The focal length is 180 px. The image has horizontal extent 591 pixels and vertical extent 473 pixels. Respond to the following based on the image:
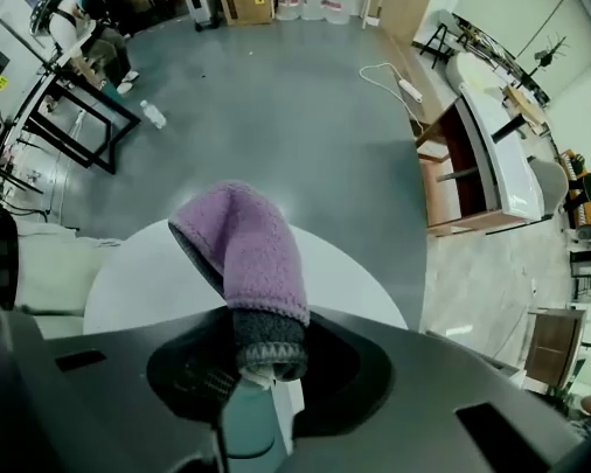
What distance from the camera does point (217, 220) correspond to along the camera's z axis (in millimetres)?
99

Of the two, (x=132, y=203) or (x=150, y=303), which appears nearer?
(x=150, y=303)

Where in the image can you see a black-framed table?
(83, 109)

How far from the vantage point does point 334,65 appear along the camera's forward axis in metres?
1.004

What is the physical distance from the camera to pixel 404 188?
2.949 ft

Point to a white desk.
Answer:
(496, 157)

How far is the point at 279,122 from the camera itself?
91.3 cm

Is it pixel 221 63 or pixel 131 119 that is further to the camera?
pixel 221 63

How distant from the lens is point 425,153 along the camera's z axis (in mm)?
1101

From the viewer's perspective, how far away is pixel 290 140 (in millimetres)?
898

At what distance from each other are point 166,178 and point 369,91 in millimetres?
1482

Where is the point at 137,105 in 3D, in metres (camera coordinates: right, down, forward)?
(-1.322, -1.097, 0.898)

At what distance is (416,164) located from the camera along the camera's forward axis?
926 millimetres

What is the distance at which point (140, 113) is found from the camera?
2.921 ft

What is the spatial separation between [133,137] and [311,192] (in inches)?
53.88

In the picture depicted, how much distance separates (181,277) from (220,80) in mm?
1508

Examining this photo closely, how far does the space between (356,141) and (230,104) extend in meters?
0.843

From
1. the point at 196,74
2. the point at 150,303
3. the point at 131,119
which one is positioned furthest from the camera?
the point at 196,74

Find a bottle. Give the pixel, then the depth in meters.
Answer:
(153, 118), 0.785 meters

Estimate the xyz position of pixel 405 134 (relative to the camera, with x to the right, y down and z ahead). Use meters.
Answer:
(0.726, -0.625, 0.946)
